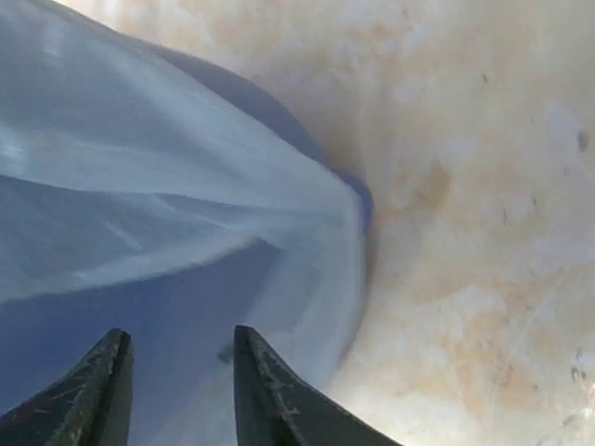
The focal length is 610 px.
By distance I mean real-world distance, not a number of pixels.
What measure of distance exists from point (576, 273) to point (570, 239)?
1.2 cm

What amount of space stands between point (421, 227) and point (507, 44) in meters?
0.08

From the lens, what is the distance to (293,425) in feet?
0.28

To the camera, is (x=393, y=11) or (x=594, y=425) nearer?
(x=594, y=425)

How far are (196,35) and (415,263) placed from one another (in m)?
0.19

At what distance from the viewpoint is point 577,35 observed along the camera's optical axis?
23.7 cm

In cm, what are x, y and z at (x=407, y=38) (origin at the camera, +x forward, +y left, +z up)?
(27.8, -4.6, 7.9)

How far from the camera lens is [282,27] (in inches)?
12.70

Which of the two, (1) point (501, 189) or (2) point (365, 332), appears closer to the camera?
(1) point (501, 189)

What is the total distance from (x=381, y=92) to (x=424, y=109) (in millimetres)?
23

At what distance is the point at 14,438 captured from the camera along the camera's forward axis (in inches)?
2.92

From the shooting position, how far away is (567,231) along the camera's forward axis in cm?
23.7

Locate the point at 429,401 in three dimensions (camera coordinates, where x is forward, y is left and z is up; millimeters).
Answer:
(269, -56, -77)

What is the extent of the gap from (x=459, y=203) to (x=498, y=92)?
1.78 inches

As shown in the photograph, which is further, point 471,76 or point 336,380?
point 336,380

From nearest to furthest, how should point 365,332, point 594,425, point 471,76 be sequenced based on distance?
point 594,425 < point 471,76 < point 365,332

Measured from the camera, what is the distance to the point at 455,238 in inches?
10.37

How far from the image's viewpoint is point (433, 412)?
0.879ft

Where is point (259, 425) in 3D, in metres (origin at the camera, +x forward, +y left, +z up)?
(0.095, 0.006, -0.032)

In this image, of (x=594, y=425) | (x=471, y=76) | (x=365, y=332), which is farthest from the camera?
(x=365, y=332)

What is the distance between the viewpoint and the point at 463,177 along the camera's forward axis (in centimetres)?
26.2

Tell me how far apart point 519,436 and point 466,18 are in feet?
0.55

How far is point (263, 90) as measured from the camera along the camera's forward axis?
0.33m
